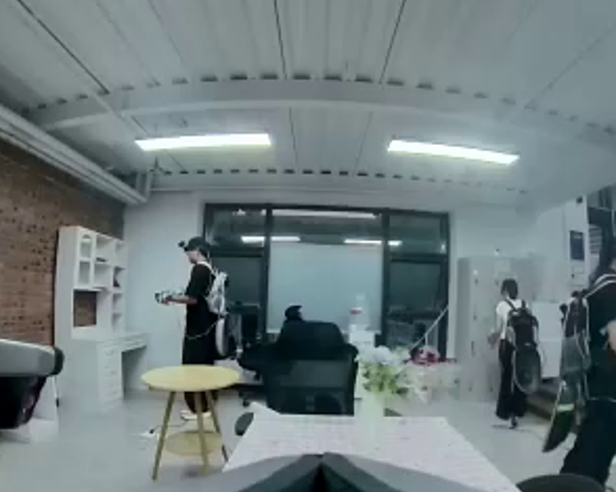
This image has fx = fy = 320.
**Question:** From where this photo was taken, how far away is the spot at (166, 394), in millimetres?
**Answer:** 3286 mm

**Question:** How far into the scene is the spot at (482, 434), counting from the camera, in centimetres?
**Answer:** 235.6 cm

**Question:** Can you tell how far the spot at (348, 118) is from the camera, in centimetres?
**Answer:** 294.2 cm

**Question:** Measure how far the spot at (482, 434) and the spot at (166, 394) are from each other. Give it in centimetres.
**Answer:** 345.5 cm

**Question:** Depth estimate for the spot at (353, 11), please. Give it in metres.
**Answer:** 1.745 m

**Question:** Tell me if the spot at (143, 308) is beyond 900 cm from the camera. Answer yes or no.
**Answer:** no

